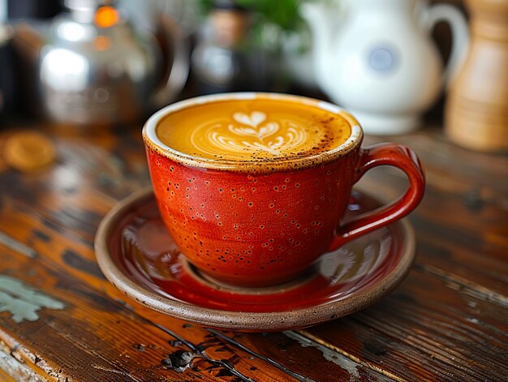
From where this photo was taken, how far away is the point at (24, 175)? approximately 597 mm
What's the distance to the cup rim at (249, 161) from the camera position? approximately 408 mm
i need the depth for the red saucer approximately 423 mm
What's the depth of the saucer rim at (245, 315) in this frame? approximately 401 mm
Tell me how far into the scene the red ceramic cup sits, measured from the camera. approximately 413 mm
